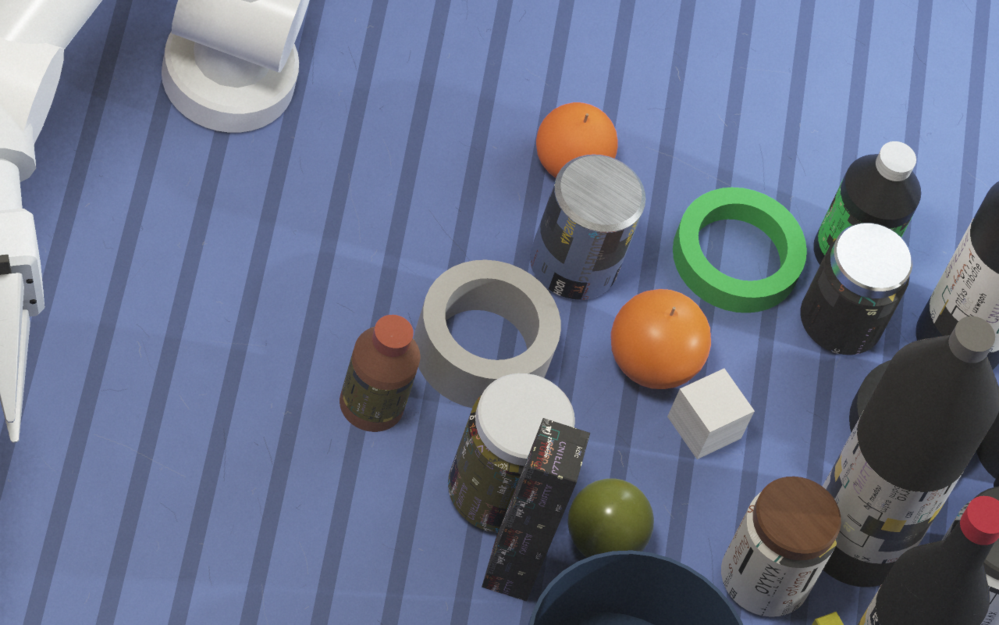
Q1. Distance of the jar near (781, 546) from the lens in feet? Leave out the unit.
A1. 8.5

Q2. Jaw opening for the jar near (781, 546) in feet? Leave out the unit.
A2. 0.2

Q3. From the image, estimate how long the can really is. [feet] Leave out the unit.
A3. 0.4

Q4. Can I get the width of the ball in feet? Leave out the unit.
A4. 0.2

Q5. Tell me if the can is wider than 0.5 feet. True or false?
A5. false

